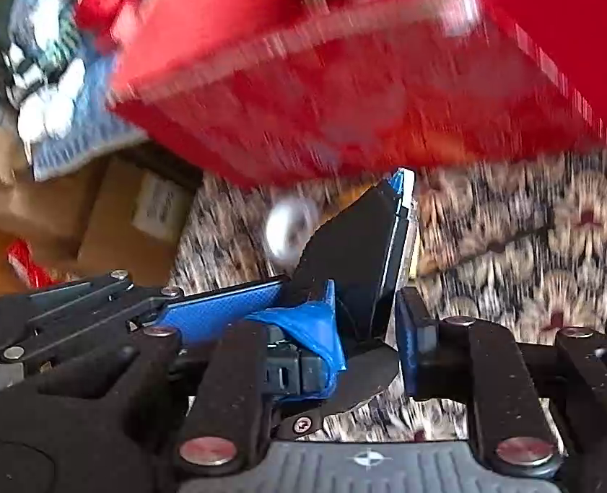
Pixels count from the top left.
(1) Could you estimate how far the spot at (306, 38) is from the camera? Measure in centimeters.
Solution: It's 19.5 centimeters away.
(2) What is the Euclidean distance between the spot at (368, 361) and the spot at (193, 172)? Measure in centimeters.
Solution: Approximately 105.6 centimeters.
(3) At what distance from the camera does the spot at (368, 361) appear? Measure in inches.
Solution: About 5.1 inches.
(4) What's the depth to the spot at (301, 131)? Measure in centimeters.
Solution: It's roughly 27.2 centimeters from the lens.
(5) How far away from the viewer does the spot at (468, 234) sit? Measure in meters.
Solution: Depth: 0.260 meters.
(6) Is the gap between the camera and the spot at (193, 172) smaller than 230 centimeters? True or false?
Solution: True
